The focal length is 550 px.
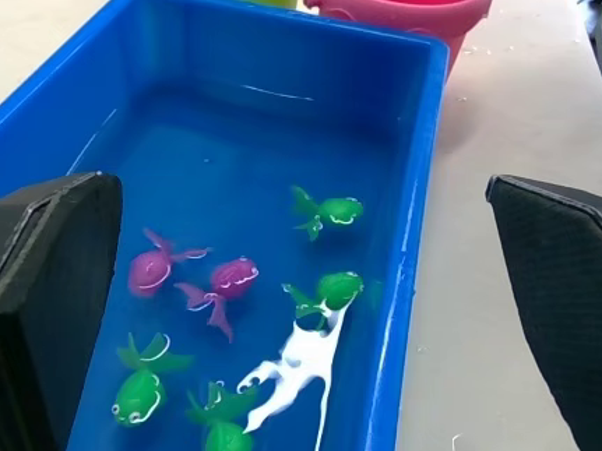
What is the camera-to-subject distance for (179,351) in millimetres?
234

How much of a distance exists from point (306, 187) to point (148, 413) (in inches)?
5.91

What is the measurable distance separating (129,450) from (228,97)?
22.1cm

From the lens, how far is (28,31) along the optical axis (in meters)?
0.426

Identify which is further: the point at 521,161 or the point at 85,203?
the point at 521,161

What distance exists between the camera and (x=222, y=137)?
0.340 metres

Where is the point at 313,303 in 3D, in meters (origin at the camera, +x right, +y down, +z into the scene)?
(0.006, 0.036, 0.256)

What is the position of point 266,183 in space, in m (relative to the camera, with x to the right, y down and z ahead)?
(-0.020, -0.024, 0.310)

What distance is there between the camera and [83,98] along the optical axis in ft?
0.938

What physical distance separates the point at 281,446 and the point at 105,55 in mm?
224

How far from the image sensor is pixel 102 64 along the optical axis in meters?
0.298

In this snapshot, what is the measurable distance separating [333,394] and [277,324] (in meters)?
0.039

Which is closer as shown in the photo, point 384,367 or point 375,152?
point 384,367

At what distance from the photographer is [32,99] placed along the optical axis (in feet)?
0.810

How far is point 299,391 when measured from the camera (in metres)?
0.229

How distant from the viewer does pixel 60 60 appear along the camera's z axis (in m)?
0.266

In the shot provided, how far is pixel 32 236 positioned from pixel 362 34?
0.274 m

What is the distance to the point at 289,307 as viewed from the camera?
25.3cm

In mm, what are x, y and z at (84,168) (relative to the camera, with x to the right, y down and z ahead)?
(-116, -31, 290)

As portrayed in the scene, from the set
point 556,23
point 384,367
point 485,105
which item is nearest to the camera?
point 384,367

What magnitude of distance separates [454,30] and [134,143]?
0.198m

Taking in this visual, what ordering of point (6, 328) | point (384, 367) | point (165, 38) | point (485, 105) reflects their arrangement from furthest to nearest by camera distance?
point (485, 105) → point (165, 38) → point (384, 367) → point (6, 328)

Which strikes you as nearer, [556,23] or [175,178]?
[175,178]
